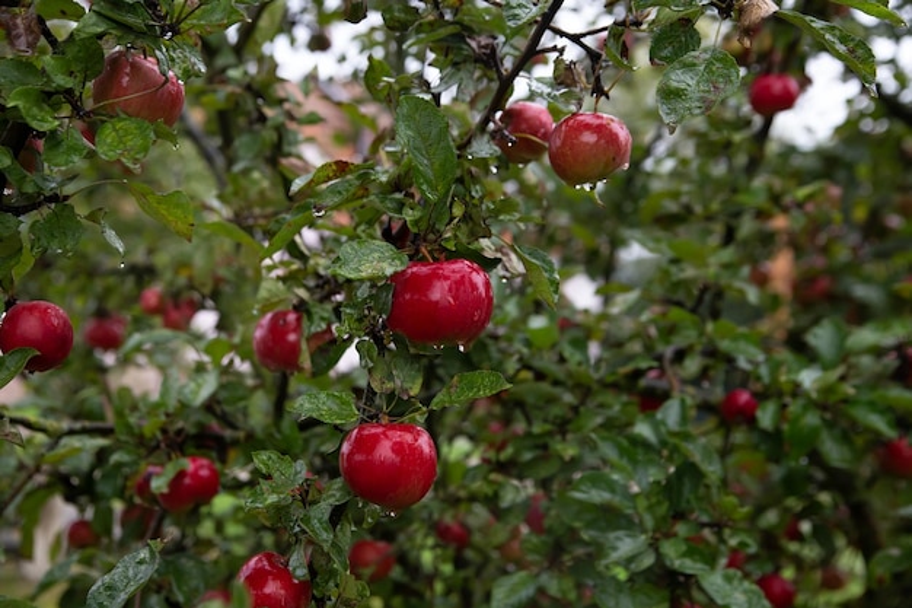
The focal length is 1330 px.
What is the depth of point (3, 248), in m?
1.00
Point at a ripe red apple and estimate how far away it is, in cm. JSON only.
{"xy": [440, 302], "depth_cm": 93.5}
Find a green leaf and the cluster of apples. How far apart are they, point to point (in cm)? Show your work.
Green leaf: at (427, 147), depth ≈ 97.2 cm
Cluster of apples: at (565, 142), depth ≈ 101.9 cm
Difference across the image ≈ 10.5 cm
Depth difference = 101.9 - 97.2 = 4.7 cm
Distance = √(difference across the image² + depth difference²) = √(10.5² + 4.7²) = 11.5 cm
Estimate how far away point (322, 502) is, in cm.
94.1
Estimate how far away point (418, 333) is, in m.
0.95
